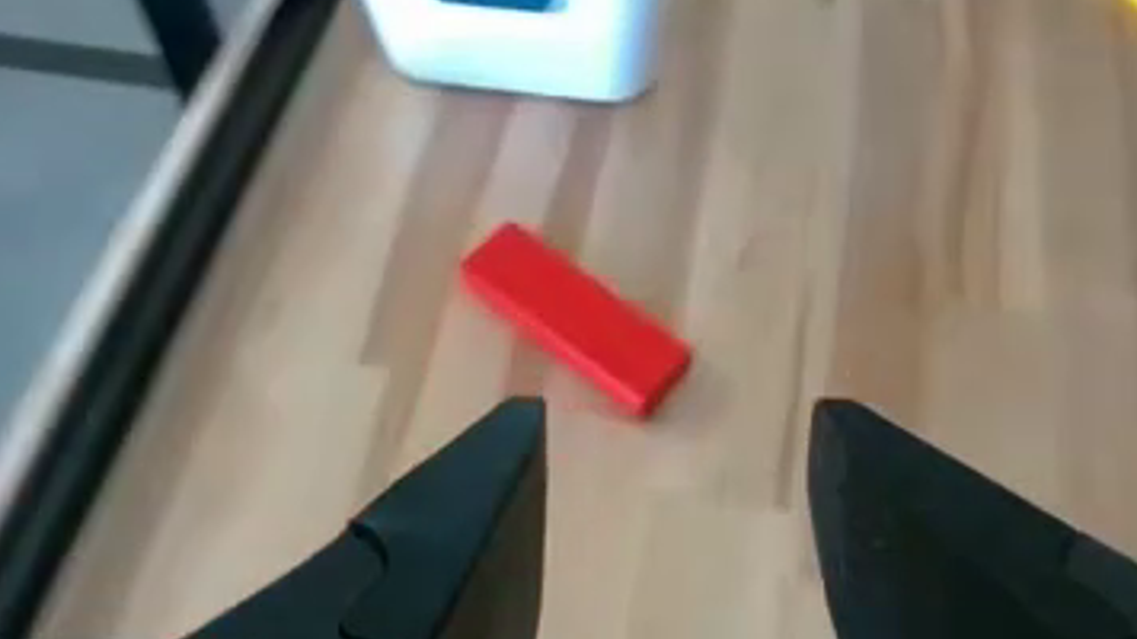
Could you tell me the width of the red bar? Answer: 31 mm
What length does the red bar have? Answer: 91 mm
